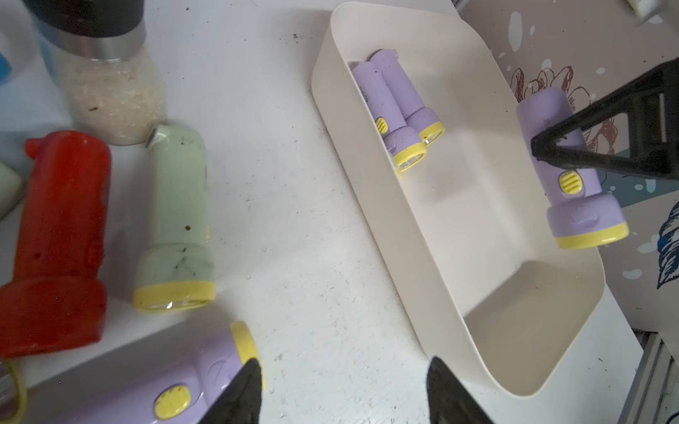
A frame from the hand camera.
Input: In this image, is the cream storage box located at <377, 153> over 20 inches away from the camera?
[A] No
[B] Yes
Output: A
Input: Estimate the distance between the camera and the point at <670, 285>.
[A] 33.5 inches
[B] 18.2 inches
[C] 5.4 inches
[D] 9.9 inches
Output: B
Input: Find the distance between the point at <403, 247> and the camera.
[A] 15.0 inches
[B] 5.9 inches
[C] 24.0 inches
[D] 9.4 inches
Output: D
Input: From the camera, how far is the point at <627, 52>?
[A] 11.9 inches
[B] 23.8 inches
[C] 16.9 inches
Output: C
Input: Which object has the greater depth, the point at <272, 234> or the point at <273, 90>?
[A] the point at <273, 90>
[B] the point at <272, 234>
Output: A
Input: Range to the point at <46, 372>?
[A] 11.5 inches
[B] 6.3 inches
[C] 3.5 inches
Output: B
